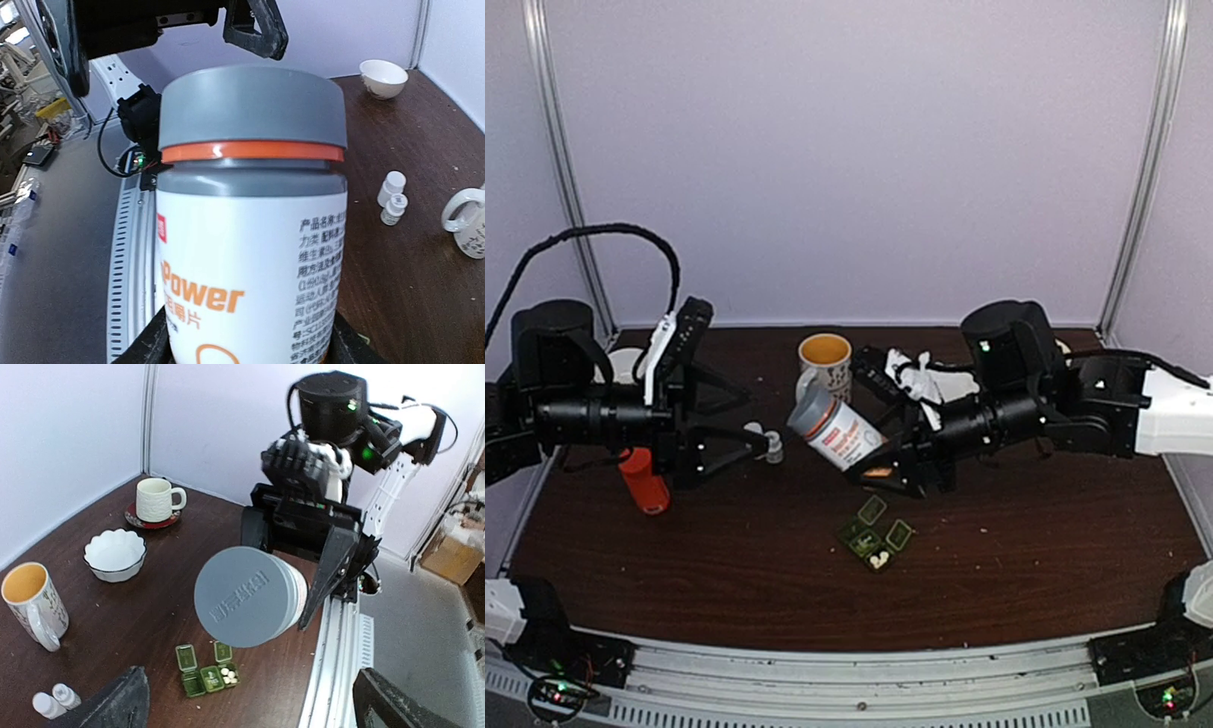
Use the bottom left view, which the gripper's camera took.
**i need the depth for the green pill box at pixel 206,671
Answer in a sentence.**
The green pill box at pixel 206,671 sits 36.4 centimetres from the camera.

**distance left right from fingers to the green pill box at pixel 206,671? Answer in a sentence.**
In the left-right direction, the green pill box at pixel 206,671 is displaced from the claw by 6.8 centimetres to the left.

